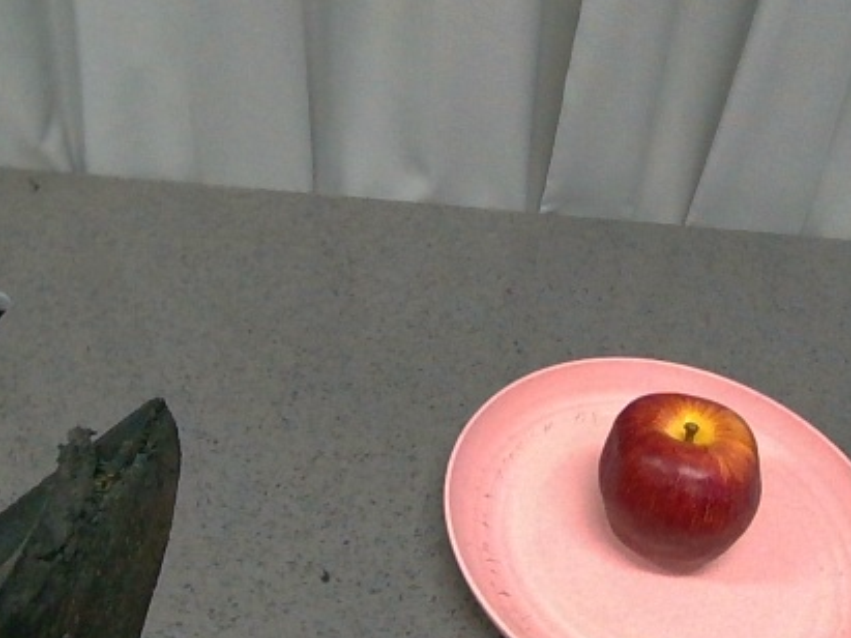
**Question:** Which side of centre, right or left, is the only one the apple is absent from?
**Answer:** left

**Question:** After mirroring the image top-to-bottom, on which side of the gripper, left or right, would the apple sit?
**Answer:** right

